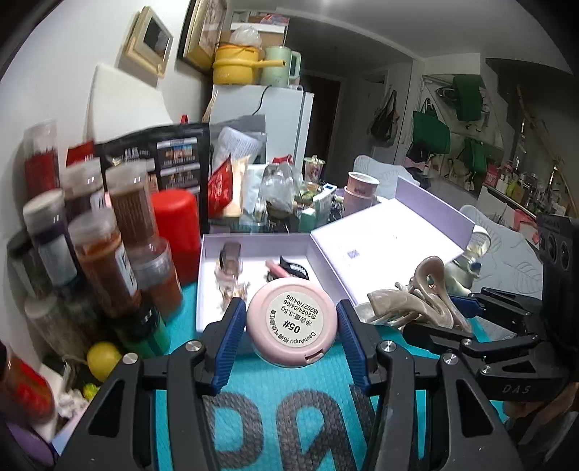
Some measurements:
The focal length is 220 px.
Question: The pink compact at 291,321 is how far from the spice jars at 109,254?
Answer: 7.6 inches

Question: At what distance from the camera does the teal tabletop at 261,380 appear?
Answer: 9.7 inches

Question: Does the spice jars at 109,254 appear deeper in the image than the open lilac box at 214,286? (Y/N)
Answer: N

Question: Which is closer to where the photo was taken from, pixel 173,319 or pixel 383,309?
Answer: pixel 383,309

